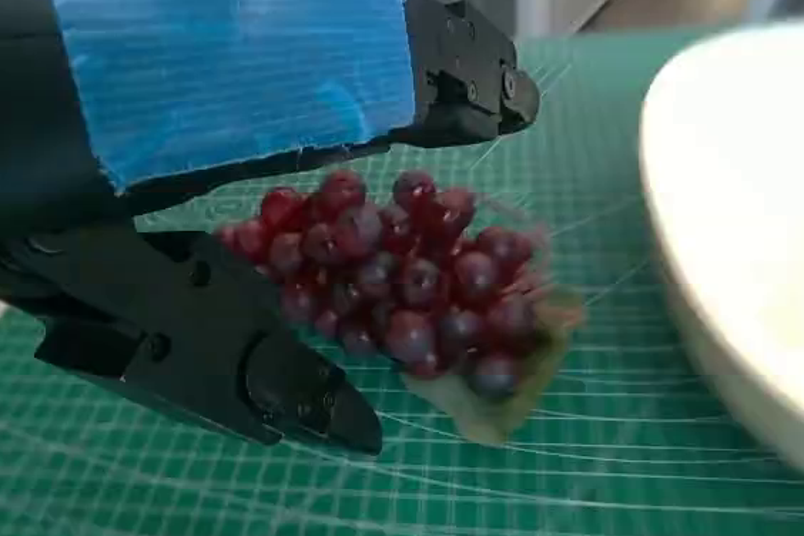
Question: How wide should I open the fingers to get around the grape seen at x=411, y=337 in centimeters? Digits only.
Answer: 1.6

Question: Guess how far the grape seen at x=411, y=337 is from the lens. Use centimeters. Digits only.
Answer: 18.6

